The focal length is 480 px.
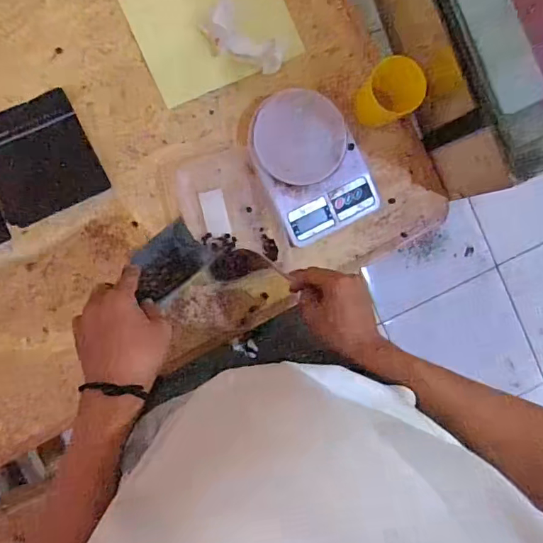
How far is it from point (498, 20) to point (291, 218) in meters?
0.34

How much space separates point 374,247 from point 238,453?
0.45 m

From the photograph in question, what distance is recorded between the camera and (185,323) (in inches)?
26.17

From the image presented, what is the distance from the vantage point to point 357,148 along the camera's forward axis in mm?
667

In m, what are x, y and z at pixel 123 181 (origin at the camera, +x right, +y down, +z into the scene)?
(-0.202, -0.124, 0.652)

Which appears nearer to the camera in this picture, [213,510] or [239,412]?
[213,510]

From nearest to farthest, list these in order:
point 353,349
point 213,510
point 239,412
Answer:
point 213,510, point 239,412, point 353,349

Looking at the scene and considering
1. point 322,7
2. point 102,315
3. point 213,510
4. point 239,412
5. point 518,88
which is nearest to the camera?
point 213,510

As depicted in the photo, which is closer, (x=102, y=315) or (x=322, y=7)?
(x=102, y=315)

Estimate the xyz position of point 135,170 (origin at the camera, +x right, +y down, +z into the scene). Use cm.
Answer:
(-18.6, -13.8, 65.3)

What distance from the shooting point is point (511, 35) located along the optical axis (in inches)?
22.85

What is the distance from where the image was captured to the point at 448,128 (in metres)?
0.66

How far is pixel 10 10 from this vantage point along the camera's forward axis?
619 mm

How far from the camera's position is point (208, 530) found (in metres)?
0.26

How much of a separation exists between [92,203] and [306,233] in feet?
0.97

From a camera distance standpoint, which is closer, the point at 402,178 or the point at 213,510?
the point at 213,510

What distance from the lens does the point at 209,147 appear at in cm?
66.2

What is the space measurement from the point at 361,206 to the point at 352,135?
0.325ft

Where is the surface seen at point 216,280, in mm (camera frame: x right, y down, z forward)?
(-75, 12, 650)

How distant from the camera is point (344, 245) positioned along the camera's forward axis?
27.27 inches

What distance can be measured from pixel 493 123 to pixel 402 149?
0.419 ft

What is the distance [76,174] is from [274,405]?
463mm

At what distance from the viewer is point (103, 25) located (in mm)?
638
